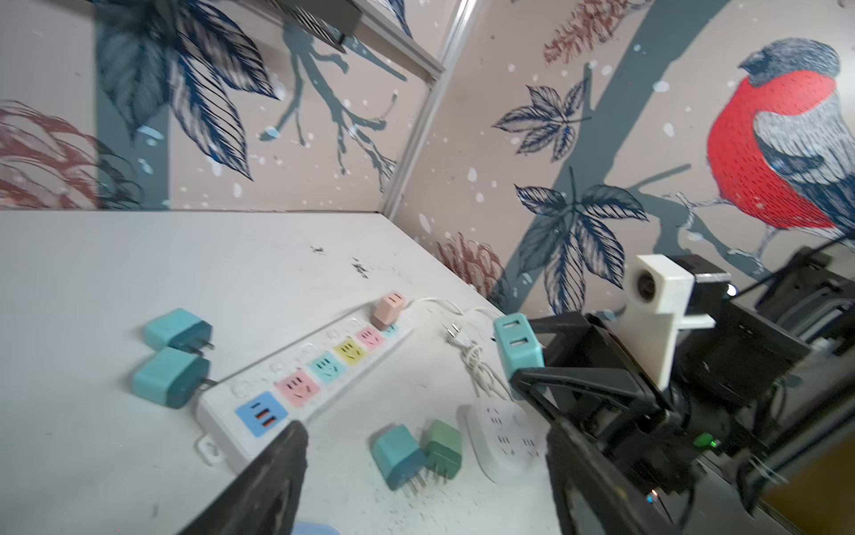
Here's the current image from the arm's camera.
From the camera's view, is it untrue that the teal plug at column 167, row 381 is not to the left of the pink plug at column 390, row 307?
yes
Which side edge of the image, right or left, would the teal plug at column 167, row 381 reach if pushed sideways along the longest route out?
right
